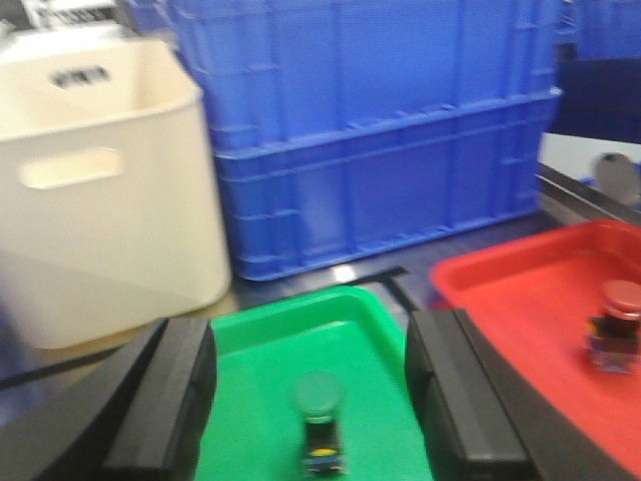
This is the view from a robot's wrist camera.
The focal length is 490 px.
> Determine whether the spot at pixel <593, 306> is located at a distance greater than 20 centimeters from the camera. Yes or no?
Yes
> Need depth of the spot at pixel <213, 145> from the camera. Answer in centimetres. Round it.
Approx. 51 centimeters
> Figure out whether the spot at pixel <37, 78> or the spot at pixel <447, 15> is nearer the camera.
The spot at pixel <447, 15>
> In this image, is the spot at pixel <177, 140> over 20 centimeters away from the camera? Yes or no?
Yes
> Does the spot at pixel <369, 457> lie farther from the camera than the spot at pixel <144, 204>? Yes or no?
No
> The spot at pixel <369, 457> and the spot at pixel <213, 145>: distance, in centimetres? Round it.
Approx. 32 centimeters
